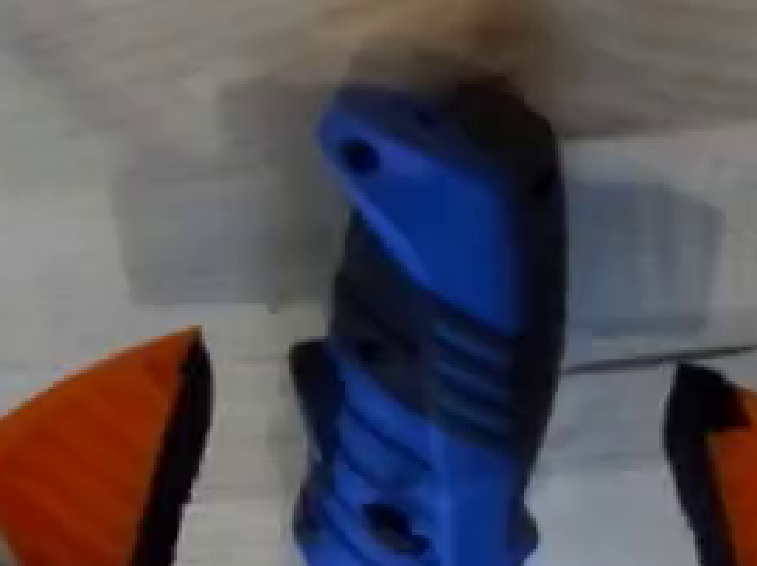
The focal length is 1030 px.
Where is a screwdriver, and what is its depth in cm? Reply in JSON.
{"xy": [427, 416], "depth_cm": 20.2}
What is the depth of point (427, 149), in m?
0.175
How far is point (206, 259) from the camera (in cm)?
22.7
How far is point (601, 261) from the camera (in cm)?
22.7
